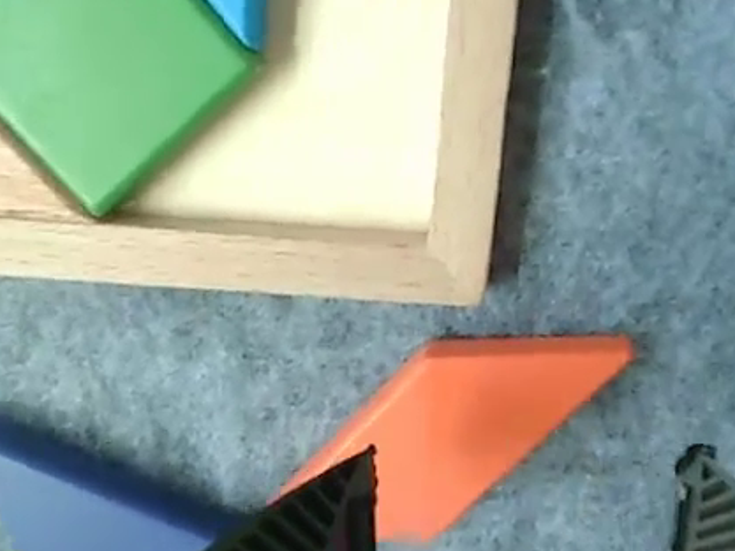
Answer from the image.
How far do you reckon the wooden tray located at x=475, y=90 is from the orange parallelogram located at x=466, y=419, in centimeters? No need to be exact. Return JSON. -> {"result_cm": 5}
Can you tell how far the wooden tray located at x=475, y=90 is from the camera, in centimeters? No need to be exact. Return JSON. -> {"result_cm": 12}
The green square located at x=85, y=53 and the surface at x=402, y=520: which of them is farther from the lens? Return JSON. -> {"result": "surface at x=402, y=520"}
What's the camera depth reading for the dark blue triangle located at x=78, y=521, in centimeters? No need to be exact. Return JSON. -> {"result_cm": 15}
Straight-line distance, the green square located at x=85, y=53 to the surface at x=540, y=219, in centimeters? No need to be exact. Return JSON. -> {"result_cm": 7}
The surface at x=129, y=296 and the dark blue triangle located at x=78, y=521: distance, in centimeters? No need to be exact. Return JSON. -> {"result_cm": 4}
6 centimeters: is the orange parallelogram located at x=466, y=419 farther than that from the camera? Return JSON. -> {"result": true}
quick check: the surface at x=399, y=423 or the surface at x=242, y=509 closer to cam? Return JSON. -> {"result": "surface at x=399, y=423"}
